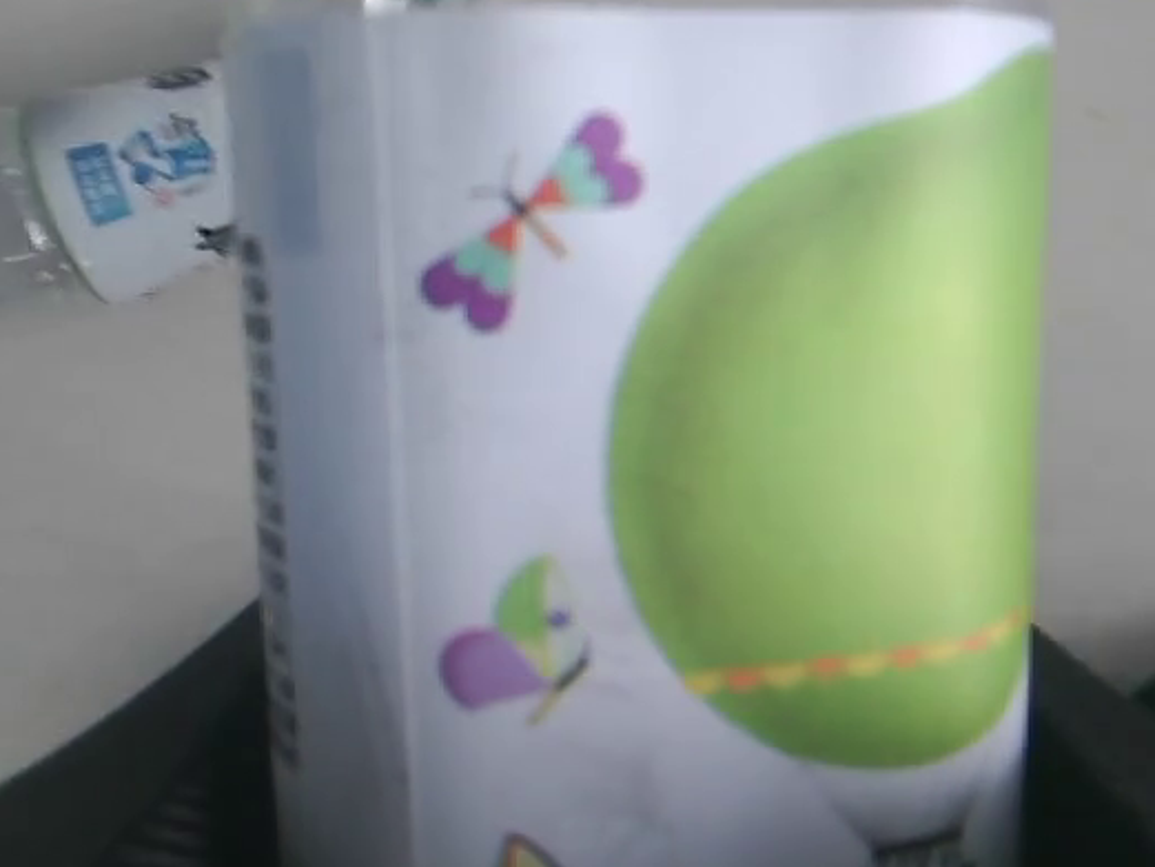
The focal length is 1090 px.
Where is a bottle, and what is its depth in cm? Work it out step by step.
Position in the image: (92, 191)
Endpoints: (55, 99), (92, 293)
Apparent span = √((92 - 55)² + (293 - 99)²) = 197 px
Real span ≈ 5.7 cm
Depth = focal length × real span / apparent span = 1090 × 5.7 / 197 = 31.5 cm
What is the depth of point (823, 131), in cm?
6.5
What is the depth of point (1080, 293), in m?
0.42
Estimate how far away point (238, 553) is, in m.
0.38
